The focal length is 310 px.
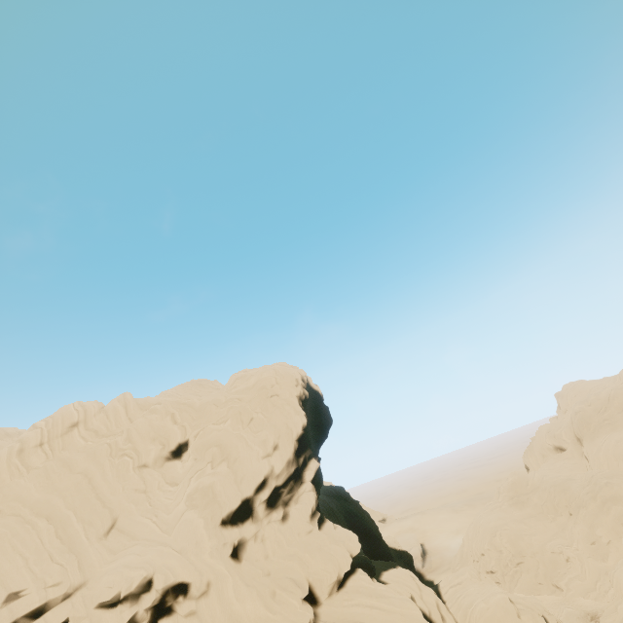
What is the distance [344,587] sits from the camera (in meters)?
24.1

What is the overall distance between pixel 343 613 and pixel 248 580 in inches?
278

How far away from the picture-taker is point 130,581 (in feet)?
68.8

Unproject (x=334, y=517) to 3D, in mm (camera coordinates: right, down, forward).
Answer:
(3472, 31250, 47281)

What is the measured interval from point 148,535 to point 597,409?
89.4 m

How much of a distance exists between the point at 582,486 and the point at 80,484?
78.7 metres

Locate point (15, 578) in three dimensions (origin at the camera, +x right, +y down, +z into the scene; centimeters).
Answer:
(-1969, 1775, 2069)

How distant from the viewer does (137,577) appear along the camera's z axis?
69.0ft

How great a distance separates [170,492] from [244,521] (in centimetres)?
801

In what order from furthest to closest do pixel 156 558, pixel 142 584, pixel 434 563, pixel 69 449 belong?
1. pixel 434 563
2. pixel 69 449
3. pixel 156 558
4. pixel 142 584

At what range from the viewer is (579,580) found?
49.9 meters

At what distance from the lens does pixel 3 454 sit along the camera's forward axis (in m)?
30.6

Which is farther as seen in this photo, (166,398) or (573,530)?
(573,530)

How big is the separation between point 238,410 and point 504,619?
1461 inches

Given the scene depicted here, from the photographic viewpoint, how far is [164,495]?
2838 cm

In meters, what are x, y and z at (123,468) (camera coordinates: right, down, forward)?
(-17.89, 14.93, 29.58)

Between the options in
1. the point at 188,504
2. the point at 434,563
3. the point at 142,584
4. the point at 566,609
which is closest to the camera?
the point at 142,584

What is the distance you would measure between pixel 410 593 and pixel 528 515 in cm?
4897

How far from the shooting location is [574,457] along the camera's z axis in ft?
229

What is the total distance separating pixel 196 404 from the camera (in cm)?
3625

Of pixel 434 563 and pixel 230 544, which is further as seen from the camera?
pixel 434 563

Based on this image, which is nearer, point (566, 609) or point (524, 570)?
point (566, 609)

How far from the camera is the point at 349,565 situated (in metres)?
24.9
